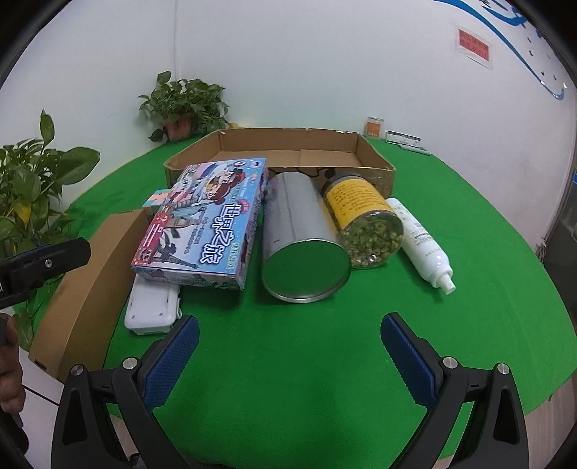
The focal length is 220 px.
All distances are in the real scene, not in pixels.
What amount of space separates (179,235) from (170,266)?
42 mm

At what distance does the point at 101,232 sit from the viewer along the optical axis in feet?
0.816

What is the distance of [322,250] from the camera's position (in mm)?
220

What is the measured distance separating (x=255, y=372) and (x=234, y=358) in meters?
0.027

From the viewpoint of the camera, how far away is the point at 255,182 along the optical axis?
0.923ft

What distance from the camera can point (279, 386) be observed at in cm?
18.5

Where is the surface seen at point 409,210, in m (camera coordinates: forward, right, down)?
(0.395, 0.238, -0.079)

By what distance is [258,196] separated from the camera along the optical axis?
27.9cm

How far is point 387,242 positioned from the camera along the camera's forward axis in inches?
10.94

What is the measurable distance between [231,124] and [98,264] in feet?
3.459

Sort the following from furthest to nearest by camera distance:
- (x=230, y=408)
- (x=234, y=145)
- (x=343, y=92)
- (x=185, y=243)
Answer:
(x=343, y=92)
(x=234, y=145)
(x=185, y=243)
(x=230, y=408)

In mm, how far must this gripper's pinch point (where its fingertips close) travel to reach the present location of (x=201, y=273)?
117

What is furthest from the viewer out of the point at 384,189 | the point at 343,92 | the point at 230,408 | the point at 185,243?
the point at 343,92

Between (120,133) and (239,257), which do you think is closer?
(239,257)

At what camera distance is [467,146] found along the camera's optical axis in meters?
0.860

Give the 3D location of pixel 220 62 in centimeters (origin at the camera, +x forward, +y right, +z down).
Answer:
(78.0, -33.8, -92.8)

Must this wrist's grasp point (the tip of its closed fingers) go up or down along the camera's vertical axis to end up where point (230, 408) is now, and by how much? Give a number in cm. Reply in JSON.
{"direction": "down", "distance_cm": 10.8}

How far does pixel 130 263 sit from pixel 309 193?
265 millimetres

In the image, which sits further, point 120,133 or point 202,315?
point 120,133

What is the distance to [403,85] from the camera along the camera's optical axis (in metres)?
0.758

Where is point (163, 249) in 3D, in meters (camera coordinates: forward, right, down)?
(0.224, -0.140, -0.001)

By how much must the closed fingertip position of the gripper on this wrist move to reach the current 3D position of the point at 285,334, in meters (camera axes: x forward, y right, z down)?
(0.098, -0.005, 0.052)

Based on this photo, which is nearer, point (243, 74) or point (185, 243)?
point (185, 243)

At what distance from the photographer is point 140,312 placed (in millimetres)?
202

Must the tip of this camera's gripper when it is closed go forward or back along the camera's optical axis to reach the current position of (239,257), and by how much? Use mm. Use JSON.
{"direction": "forward", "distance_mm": 87}

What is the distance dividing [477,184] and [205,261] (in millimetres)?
1523

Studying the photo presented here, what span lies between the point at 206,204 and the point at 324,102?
3.104ft
